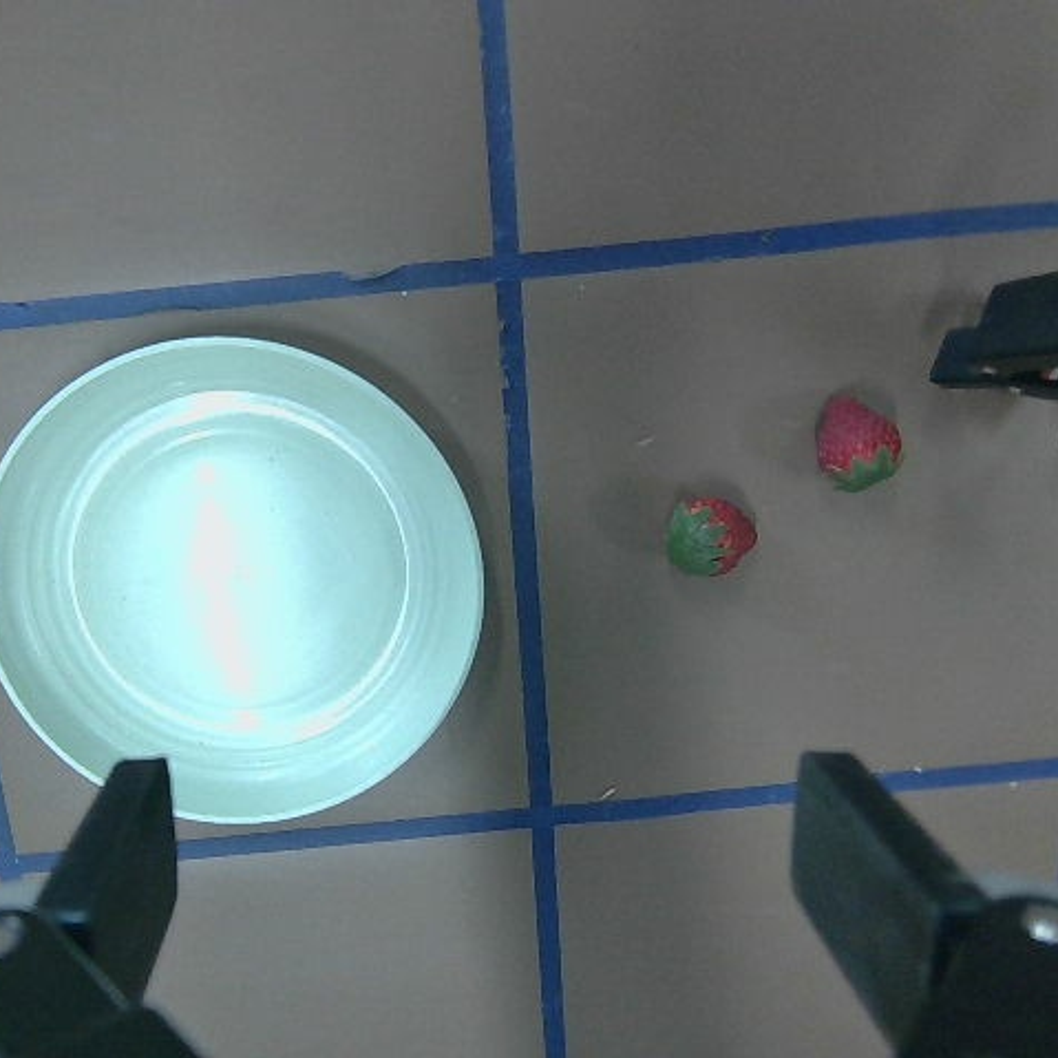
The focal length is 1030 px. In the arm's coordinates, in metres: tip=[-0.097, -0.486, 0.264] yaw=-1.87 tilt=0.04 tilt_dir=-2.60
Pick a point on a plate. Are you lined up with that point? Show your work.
Plate: pixel (230, 568)
Going straight down, the gripper lands at: (434, 481)
Gap right in the picture ≈ -0.083 m
Gap up in the picture ≈ -0.037 m
Picture right, in the arm's axes = (cos(yaw), sin(yaw)) = (cos(-1.87), sin(-1.87)) = (-0.295, -0.956)
Picture up, in the arm's axes = (-sin(yaw), cos(yaw)) = (0.956, -0.295)
Move = gap right × picture right + gap up × picture up = -0.083 × (-0.295, -0.956) + (-0.037) × (0.956, -0.295) = (-0.011, 0.090) m
Goal = tip + move = (-0.097, -0.486) + (-0.011, 0.090) = (-0.108, -0.396) m
Distance to move = √((-0.011)² + 0.090²) = 0.091 m
Lined up (within 0.02 m)? 0.091 ≥ 0.02, so no
